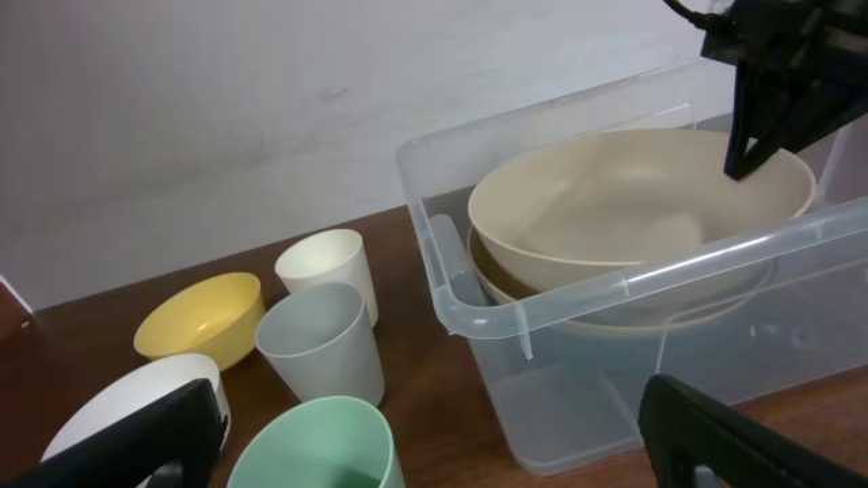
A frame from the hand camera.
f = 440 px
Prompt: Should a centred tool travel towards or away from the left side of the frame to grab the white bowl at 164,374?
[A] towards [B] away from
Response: [A]

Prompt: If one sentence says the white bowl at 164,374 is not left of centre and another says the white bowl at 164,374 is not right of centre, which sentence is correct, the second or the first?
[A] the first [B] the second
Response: [B]

